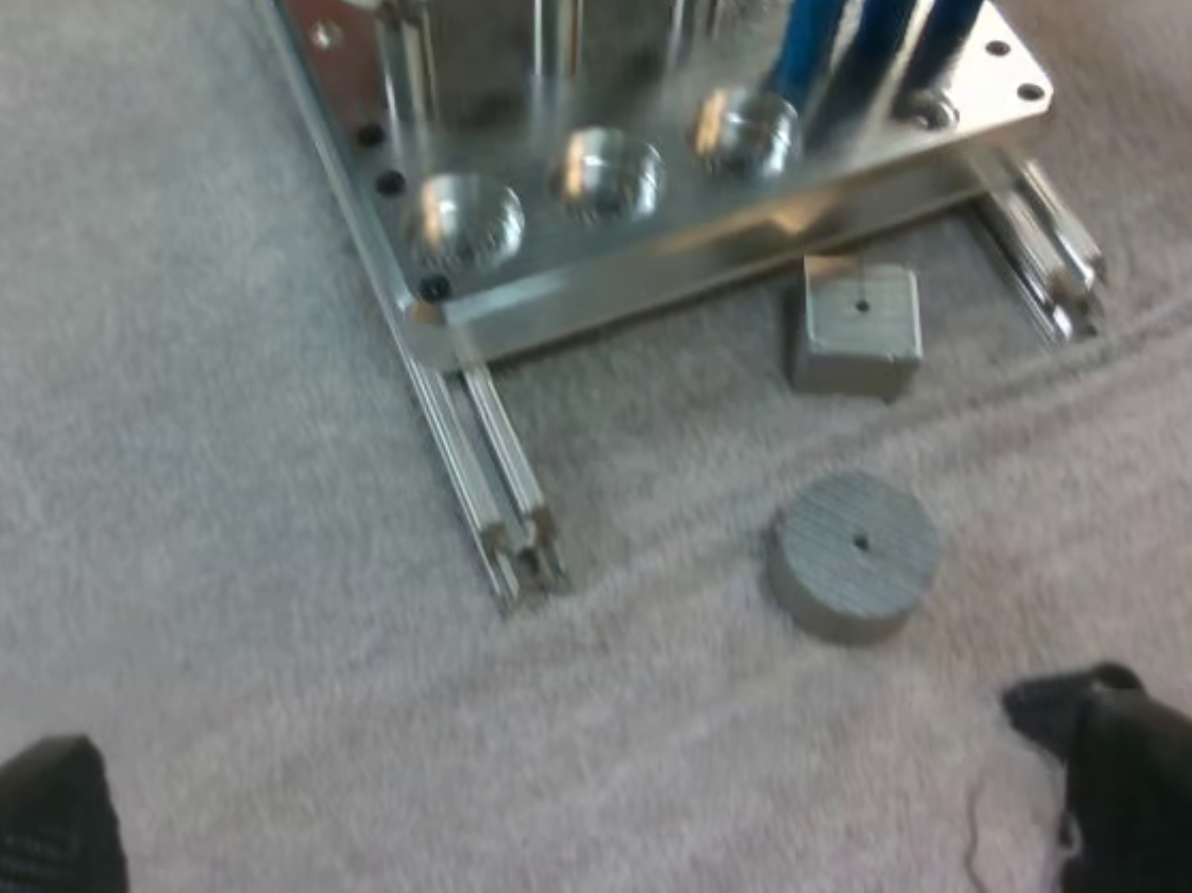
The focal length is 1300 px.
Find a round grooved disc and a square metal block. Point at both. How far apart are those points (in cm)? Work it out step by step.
Round grooved disc: pixel (856, 553), depth ≈ 40.9 cm
Square metal block: pixel (856, 348), depth ≈ 44.3 cm
Offset in the image plane ≈ 6.6 cm
Depth offset = 44.3 - 40.9 = 3.4 cm
Straight-line distance = sqrt(offset in the image plane^2 + depth offset^2) = sqrt(6.6^2 + 3.4^2) = 7.4 cm
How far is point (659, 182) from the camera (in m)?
0.442
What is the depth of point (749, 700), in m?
0.414
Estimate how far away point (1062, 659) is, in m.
0.422
